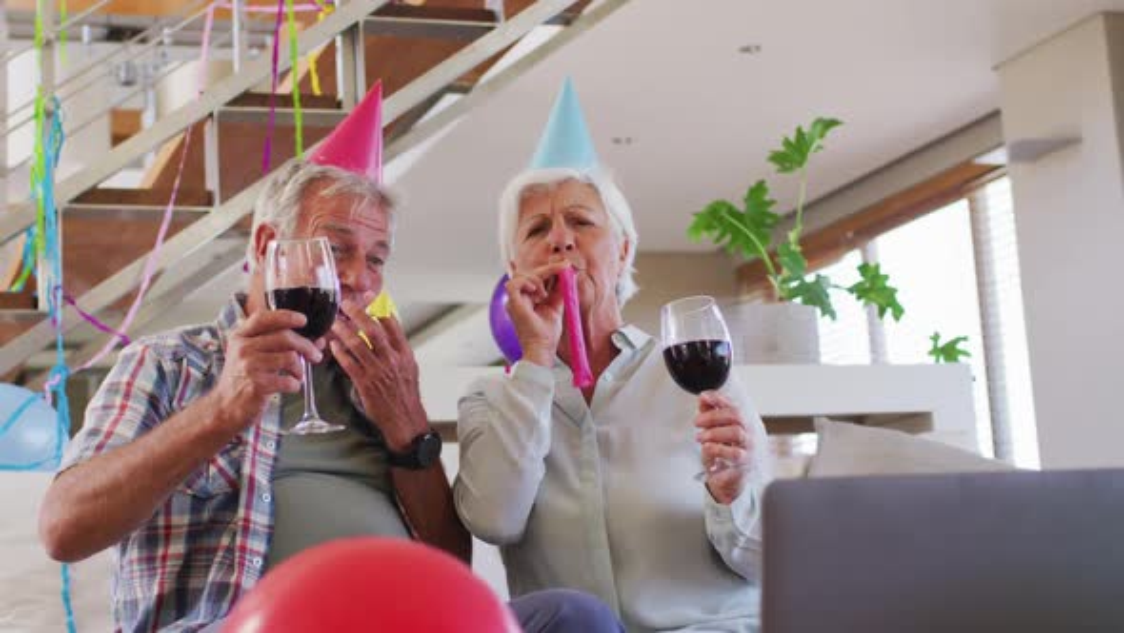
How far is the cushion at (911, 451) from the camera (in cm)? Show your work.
Opposite edges: (808, 469), (1016, 469)
True size ≈ 29.0 cm
Size in pixels = 1016 − 808 = 208 px
Focal length ≈ 1450 px
Depth = focal length × true size / size in pixels = 1450 × 29.0 / 208 = 202.2 cm
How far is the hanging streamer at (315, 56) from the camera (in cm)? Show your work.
Opposite edges: (322, 0), (313, 93)
True size ≈ 28.4 cm
Size in pixels = √((322 − 313)² + (93 − 0)²) = 93 px
Depth = focal length × true size / size in pixels = 1450 × 28.4 / 93 = 442.8 cm
